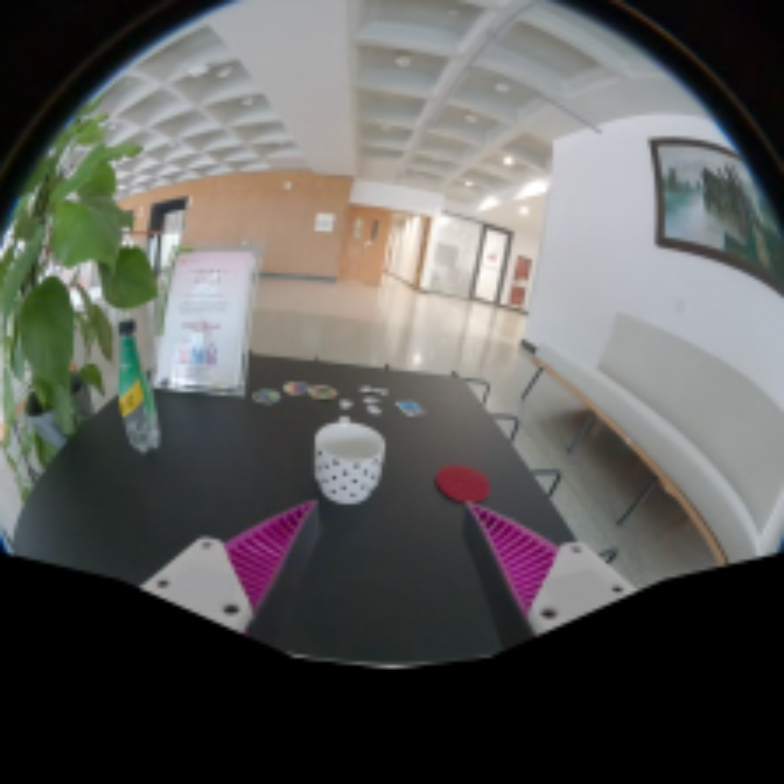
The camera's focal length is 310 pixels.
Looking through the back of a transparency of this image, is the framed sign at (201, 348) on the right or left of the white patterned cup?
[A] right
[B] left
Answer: [A] right
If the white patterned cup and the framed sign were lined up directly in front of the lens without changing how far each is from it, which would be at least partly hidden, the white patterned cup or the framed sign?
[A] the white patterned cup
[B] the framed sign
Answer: [B] the framed sign
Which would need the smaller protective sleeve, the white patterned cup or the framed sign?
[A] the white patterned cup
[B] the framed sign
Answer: [A] the white patterned cup
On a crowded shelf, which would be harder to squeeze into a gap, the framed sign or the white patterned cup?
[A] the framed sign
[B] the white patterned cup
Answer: [A] the framed sign
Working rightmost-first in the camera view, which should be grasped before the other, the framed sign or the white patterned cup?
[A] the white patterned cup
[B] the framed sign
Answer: [A] the white patterned cup
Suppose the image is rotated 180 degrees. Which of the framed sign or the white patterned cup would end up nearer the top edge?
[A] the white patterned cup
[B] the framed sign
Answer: [A] the white patterned cup
